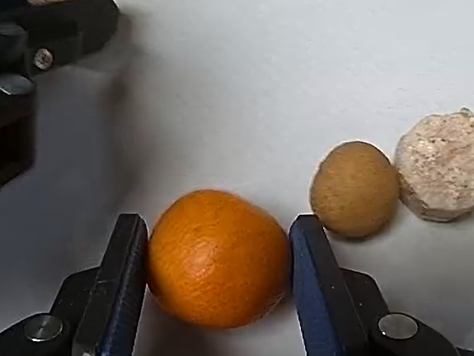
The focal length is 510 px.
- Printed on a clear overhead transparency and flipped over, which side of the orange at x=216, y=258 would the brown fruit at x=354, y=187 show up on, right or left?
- Left.
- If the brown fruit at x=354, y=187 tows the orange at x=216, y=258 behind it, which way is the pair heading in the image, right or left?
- Right.
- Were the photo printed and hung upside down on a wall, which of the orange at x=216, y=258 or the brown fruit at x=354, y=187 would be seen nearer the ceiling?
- The orange.
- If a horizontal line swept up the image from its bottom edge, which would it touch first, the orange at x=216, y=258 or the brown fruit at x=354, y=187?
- The orange.
